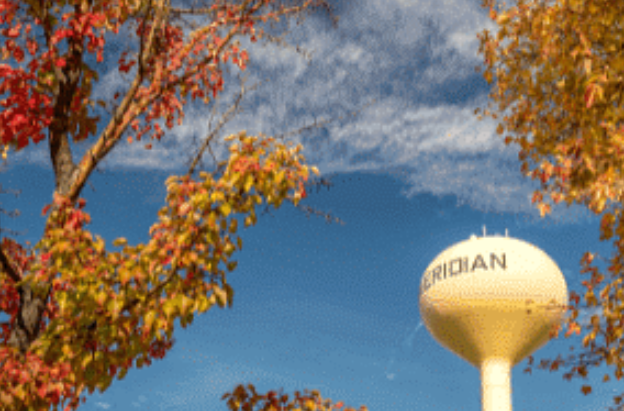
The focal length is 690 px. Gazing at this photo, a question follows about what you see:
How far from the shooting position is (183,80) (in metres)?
5.41

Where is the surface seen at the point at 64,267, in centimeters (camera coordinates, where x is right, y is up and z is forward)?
(-131, -34, 420)

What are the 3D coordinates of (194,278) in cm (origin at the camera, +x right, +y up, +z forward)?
(-62, -41, 412)

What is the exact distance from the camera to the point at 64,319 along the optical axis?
13.5 ft

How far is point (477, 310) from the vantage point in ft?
101

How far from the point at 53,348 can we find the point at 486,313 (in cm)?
2855

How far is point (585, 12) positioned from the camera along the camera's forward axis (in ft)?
17.5

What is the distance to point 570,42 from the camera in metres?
5.48

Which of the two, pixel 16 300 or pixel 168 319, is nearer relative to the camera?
pixel 168 319

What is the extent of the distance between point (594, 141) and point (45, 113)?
4.01 metres

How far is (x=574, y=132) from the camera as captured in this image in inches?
247

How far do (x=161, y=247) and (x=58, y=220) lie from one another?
36.9 inches

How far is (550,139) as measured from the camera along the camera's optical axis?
21.4ft

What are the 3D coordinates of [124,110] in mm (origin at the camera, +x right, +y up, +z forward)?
(-1254, 665, 5199)

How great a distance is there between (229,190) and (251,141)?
1.22 feet

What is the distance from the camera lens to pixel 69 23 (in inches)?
194

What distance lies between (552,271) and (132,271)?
3132 centimetres

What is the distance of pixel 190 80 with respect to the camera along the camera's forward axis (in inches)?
213

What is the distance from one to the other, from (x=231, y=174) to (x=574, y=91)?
3.31m
